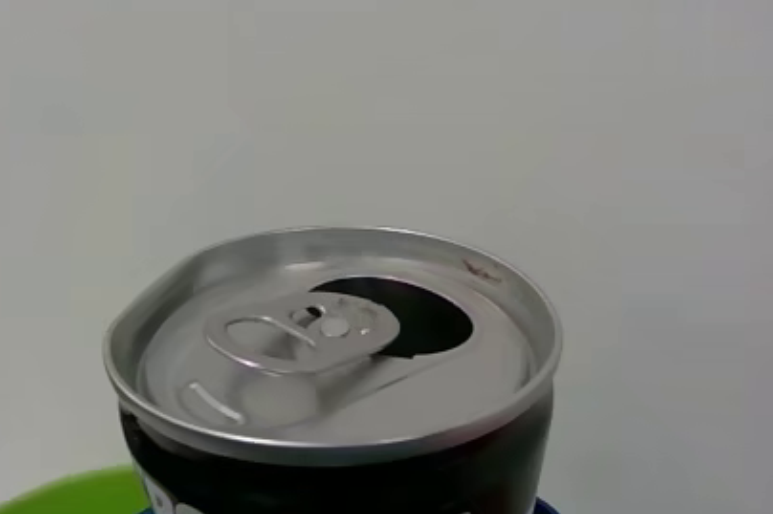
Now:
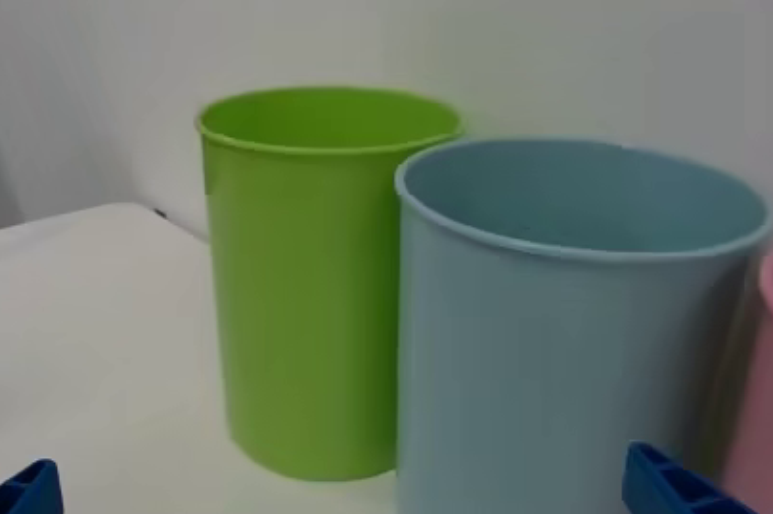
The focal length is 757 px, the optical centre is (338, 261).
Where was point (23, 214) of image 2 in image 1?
out of view
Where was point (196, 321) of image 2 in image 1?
out of view
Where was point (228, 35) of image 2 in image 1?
[2, 342]
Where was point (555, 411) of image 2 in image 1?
out of view
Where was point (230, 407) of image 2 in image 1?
out of view
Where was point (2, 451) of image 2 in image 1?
out of view
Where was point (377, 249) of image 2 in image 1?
out of view
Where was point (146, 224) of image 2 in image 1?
out of view
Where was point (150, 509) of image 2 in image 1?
out of view
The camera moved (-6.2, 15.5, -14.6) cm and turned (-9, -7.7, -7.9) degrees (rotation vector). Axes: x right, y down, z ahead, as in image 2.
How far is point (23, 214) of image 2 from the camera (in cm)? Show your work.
Match in image 1: out of view, so can't triangulate
Depth ≈ 139.9 cm
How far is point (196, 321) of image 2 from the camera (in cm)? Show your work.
Match in image 1: out of view, so can't triangulate
Depth ≈ 67.3 cm
